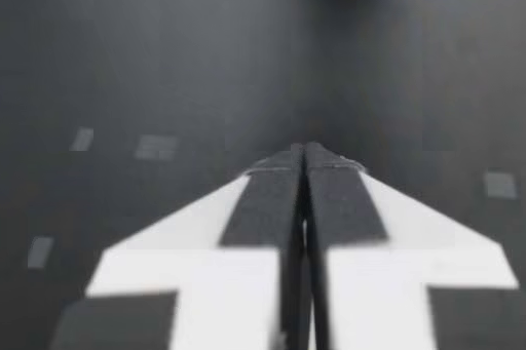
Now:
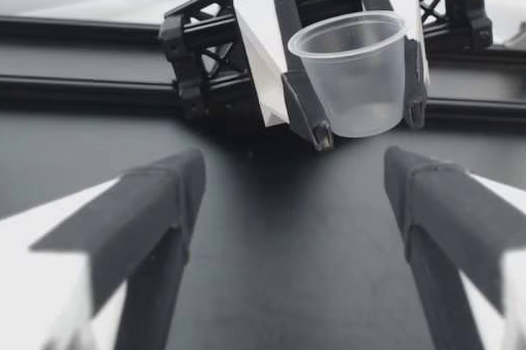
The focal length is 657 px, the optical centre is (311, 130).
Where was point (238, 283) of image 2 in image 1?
[315, 76]
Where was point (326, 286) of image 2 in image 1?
[393, 85]
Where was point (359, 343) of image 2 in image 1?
[418, 139]
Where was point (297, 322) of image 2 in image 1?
[366, 116]
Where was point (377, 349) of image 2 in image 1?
[434, 146]
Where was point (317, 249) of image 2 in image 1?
[388, 49]
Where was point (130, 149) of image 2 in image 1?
out of view
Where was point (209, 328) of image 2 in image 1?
[288, 116]
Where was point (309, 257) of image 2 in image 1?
[380, 55]
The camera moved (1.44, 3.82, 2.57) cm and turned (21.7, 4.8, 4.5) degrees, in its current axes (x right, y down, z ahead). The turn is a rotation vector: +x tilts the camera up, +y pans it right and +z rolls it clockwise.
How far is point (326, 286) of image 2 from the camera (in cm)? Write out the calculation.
Same point in image 1: (393, 85)
Lens distortion: small
With the camera's turn undone = (393, 85) rotated by (-21.7, -4.8, -4.5) degrees = (346, 335)
Disparity in y = 335 - 286 = 49 px
Pixels from centre = 335 - 130 = 205 px
Depth = (focal length · move down - pixels from centre · move ahead) / disparity = (657 · 3.82 - 205 · 2.57) / 49 = (2509.74 - 526.85) / 49 = 1982.89 / 49 = 40.5 cm
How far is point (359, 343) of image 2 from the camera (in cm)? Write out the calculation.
Same point in image 1: (418, 139)
Lens distortion: small
With the camera's turn undone = (418, 139) rotated by (-21.7, -4.8, -4.5) degrees = (378, 393)
Disparity in y = 393 - 343 = 50 px
Pixels from centre = 393 - 130 = 263 px
Depth = (focal length · move down - pixels from centre · move ahead) / disparity = (657 · 3.82 - 263 · 2.57) / 50 = (2509.74 - 675.91) / 50 = 1833.83 / 50 = 36.7 cm
